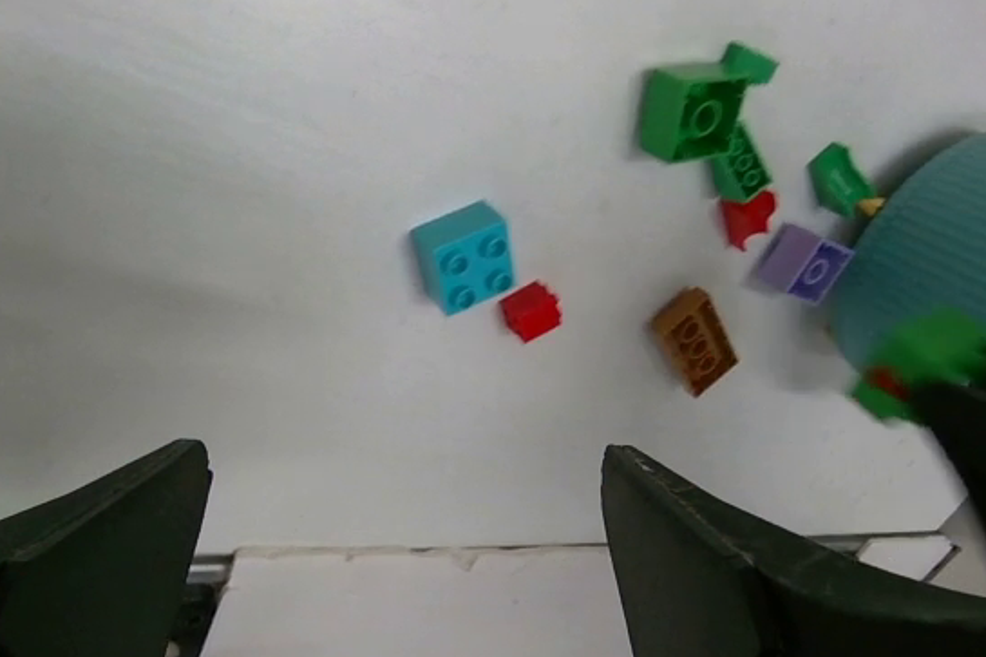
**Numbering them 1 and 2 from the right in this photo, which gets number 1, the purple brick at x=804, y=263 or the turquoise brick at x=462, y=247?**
the purple brick

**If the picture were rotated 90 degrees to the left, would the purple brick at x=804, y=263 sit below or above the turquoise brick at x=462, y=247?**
above

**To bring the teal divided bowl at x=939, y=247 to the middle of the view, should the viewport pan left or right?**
right

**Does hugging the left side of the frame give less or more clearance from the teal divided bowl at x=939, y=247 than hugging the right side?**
more

